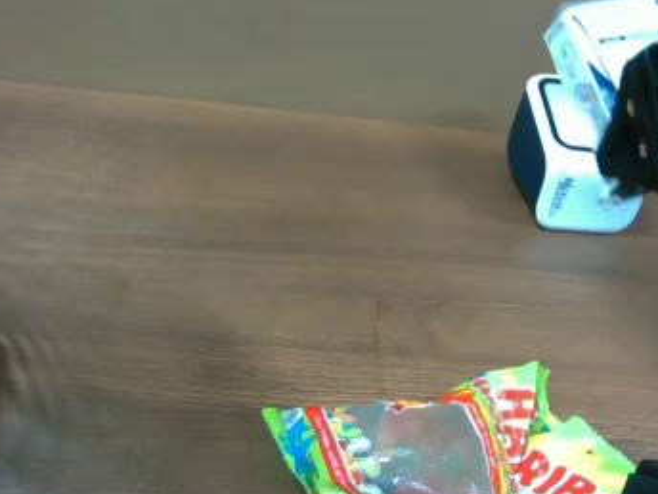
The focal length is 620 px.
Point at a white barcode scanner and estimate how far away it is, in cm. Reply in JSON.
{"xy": [563, 184], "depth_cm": 48.6}
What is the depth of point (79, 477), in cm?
29.5
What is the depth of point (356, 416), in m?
0.302
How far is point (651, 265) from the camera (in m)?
0.490
